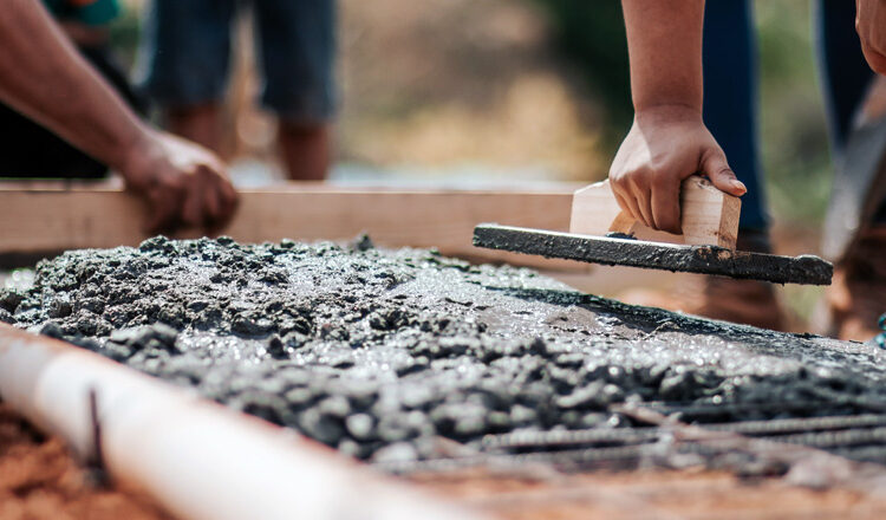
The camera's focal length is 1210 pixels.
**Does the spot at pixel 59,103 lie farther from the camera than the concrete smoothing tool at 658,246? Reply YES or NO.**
YES

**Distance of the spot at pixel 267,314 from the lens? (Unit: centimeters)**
It's 84.3cm away.

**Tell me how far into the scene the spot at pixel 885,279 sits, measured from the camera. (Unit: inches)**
Close to 51.5in.

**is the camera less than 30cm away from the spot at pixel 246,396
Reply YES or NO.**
NO

